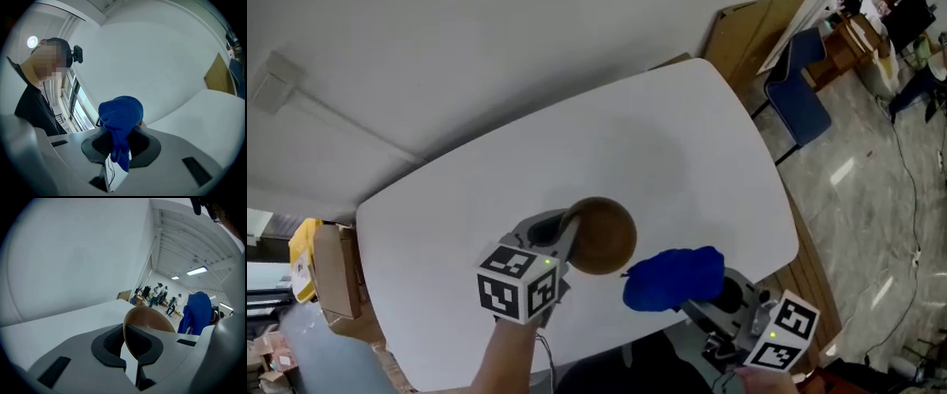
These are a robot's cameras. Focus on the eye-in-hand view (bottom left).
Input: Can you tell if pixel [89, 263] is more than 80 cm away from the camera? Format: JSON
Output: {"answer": false}
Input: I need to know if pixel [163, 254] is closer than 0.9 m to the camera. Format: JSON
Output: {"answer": false}
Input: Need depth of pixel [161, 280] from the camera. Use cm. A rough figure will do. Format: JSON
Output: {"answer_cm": 445}
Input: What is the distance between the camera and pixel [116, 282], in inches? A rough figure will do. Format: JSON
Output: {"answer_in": 30}
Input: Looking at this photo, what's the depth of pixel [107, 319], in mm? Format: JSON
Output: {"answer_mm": 347}
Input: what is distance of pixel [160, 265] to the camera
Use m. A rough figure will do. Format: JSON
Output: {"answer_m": 3.46}
